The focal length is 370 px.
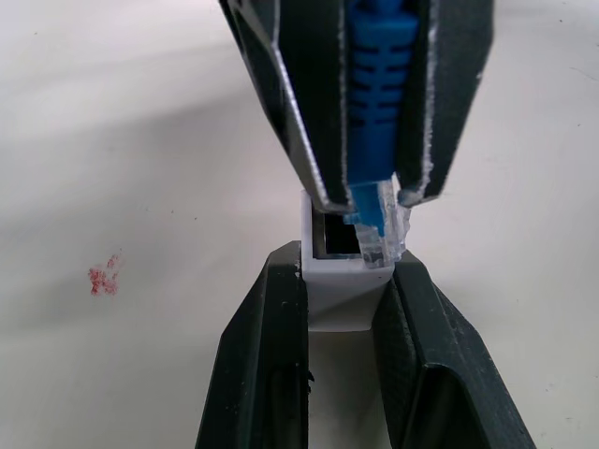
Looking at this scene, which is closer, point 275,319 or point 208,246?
point 275,319

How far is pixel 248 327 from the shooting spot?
67 millimetres

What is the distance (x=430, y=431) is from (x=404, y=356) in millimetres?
13

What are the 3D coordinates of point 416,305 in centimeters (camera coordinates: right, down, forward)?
(2.1, 1.5, 6.8)

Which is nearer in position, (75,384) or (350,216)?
(350,216)

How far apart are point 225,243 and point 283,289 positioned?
50 mm

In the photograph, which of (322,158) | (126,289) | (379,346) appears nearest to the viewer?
(322,158)

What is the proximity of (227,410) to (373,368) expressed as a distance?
0.041 m

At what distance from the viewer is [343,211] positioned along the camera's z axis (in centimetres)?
6.1

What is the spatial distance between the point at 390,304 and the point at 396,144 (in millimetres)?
32

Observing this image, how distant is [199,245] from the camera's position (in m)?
0.117

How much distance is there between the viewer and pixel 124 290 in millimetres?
110

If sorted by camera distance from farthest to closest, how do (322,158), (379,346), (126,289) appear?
1. (126,289)
2. (379,346)
3. (322,158)

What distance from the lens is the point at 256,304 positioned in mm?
70

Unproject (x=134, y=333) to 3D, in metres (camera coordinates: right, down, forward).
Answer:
(-0.046, 0.030, 0.102)

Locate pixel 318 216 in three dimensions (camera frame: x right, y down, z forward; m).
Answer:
(0.004, -0.002, 0.078)

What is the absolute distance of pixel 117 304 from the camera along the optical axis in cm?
10.7

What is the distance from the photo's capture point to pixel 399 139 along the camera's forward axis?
0.056 m

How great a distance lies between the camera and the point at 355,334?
0.090m

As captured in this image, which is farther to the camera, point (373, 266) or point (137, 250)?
point (137, 250)

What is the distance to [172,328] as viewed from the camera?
10.1cm

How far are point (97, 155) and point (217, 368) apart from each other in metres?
0.115
